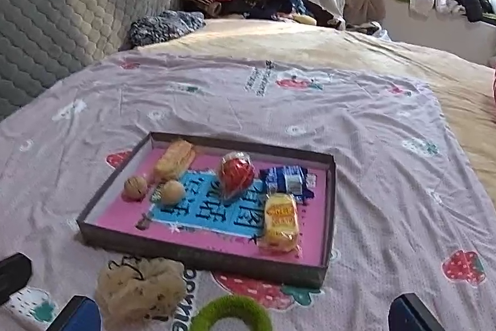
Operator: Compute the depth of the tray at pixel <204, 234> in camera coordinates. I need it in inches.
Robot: 16.8 inches.
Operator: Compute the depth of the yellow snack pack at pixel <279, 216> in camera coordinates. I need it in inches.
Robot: 16.3 inches.
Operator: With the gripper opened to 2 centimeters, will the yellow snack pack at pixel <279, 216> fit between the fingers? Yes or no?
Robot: No.
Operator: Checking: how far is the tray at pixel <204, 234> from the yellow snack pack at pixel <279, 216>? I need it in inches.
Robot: 3.7 inches.
